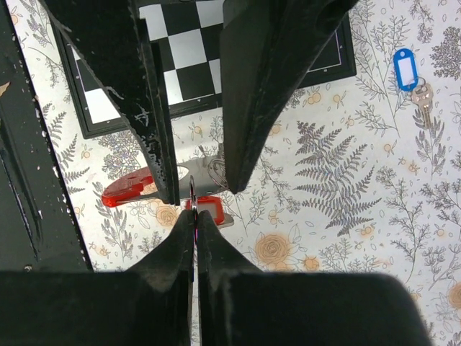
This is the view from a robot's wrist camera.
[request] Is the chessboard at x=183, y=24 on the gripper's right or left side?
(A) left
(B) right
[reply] A
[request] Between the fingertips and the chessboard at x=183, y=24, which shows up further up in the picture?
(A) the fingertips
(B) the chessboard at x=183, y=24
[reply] B
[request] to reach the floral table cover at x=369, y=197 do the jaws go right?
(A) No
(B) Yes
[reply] B
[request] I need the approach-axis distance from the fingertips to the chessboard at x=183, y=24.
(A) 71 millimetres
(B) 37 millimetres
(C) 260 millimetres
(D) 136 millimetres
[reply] C
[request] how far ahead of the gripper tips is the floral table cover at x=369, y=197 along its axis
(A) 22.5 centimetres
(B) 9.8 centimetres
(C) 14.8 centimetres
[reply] C
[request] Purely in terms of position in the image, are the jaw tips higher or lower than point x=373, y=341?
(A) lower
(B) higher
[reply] B
